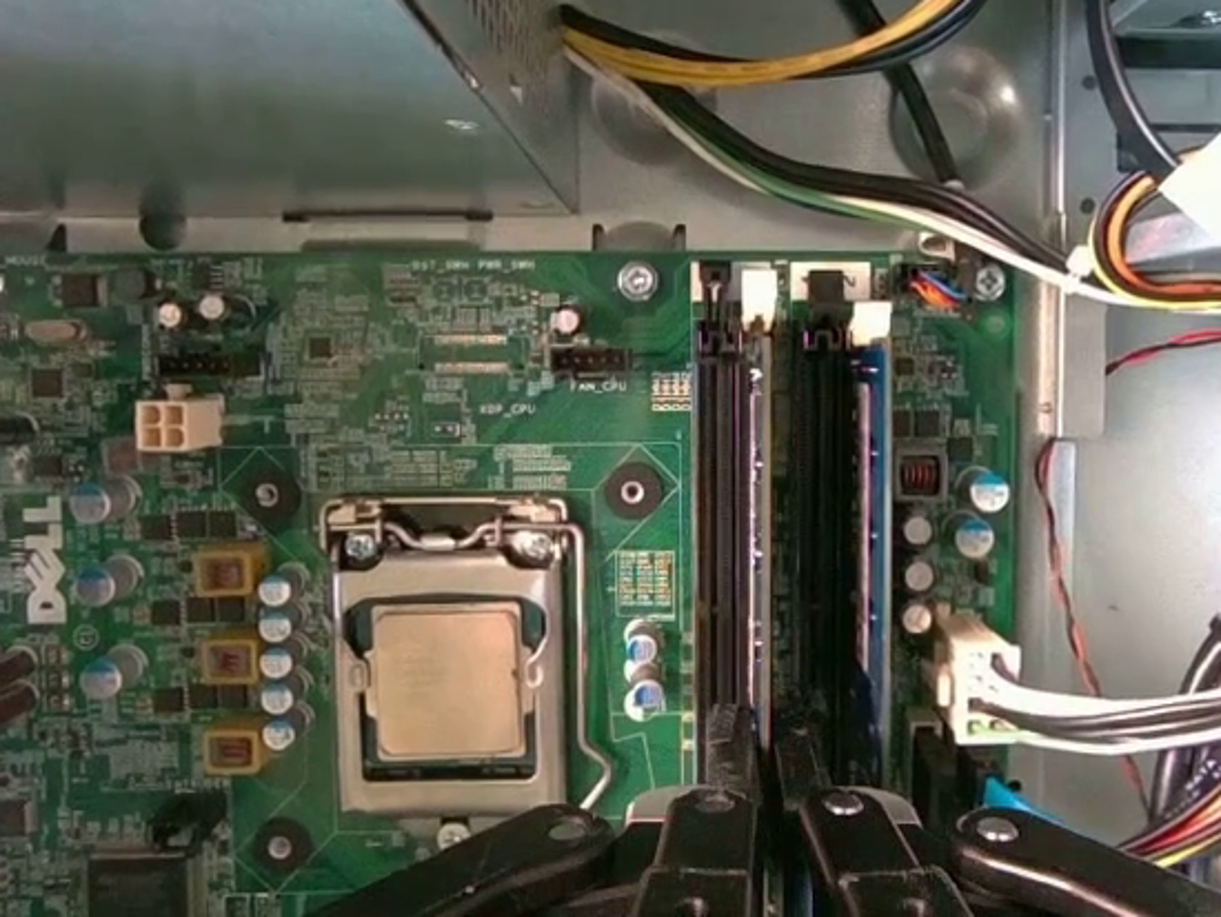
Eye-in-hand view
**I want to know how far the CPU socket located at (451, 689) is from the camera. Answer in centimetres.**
17.8 cm.

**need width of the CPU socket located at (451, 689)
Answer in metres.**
I'd estimate 0.046 m.

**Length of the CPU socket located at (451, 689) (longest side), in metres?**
It comes to about 0.066 m.

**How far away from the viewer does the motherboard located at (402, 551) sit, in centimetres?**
The depth is 17.9 cm.

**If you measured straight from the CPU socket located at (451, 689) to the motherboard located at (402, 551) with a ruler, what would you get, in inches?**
Around 1.2 in.

